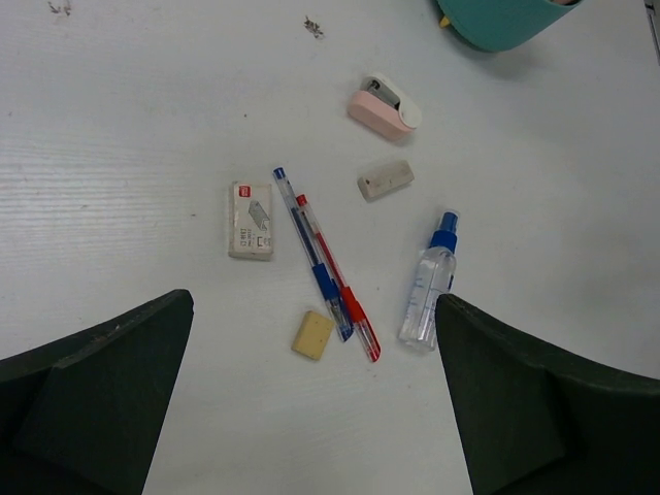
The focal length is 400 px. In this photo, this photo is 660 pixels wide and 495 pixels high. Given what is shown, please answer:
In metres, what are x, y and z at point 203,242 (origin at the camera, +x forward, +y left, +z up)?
(0.295, 0.089, 0.008)

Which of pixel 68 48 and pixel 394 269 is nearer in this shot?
pixel 68 48

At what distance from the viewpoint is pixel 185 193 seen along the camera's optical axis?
29.6cm

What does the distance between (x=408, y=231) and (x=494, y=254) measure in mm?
108

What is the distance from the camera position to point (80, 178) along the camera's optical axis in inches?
10.56

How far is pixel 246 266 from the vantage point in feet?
1.002

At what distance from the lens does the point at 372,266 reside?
0.352 metres

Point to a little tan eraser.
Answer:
[312, 334]

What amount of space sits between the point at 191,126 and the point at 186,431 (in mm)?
220

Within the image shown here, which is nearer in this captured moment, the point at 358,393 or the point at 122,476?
the point at 122,476

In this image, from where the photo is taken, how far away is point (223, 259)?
29.9cm

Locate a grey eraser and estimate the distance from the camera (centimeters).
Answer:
(385,178), 36.0 centimeters

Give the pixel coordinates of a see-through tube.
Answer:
[426, 294]

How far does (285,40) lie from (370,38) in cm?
9.3

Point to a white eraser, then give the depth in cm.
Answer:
(252, 219), 29.8 cm

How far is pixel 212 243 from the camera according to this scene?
0.298m

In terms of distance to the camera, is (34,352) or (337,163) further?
(337,163)

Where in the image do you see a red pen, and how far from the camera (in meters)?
(352,304), 0.329 meters

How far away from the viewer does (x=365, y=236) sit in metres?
0.354

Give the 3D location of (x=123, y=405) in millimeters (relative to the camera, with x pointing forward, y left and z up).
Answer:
(102, 52, -39)

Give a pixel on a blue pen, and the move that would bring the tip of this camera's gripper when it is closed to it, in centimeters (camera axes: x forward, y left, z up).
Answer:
(309, 251), offset (17.8, 0.7, 1.9)

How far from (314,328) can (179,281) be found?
0.104m

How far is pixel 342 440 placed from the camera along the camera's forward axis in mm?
314
